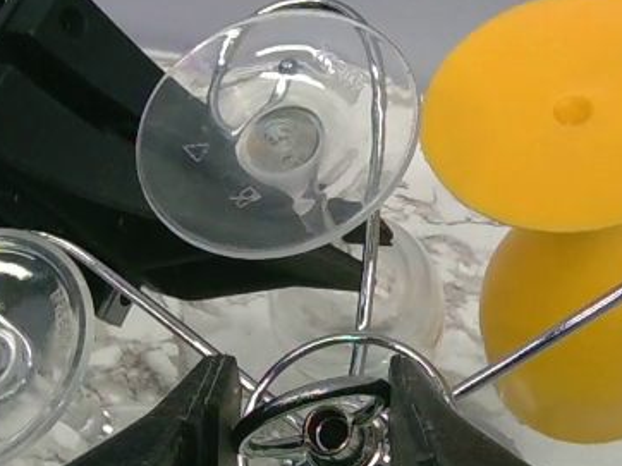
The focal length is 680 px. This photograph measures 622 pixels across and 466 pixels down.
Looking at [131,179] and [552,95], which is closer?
[552,95]

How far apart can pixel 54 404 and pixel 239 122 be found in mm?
83

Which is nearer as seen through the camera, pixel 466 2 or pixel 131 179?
pixel 131 179

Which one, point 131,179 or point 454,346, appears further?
point 454,346

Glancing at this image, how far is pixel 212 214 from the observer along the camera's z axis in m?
0.161

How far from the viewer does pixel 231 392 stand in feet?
0.414

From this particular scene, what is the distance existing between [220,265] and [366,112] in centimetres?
8.4

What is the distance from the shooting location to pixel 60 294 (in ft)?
0.573

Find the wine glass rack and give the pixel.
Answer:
(337, 432)

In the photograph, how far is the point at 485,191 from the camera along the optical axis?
159mm

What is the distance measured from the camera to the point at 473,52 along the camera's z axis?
0.592 feet

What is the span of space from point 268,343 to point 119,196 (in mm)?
349

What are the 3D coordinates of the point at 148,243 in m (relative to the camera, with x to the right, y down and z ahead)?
(-0.051, 0.004, 0.216)

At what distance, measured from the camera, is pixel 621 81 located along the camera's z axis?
0.539 feet

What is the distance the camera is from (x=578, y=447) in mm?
439

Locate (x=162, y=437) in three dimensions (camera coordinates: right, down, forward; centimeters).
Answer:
(-2.1, 2.9, 9.5)

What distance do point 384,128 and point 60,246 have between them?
10.2 cm

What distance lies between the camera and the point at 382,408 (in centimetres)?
14.7
